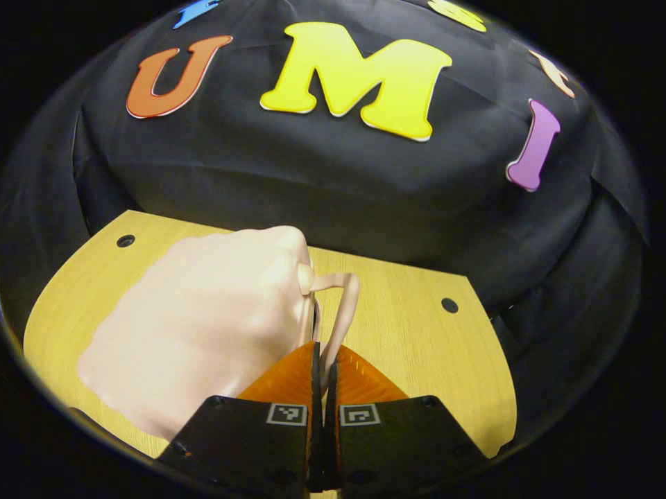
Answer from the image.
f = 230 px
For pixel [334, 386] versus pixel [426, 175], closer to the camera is pixel [334, 386].
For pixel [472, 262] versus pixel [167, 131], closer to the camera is pixel [167, 131].
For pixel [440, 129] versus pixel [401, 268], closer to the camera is pixel [440, 129].
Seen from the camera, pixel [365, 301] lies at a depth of 45cm.
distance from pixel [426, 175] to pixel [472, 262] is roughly 36cm
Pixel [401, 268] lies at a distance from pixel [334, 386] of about 52cm.
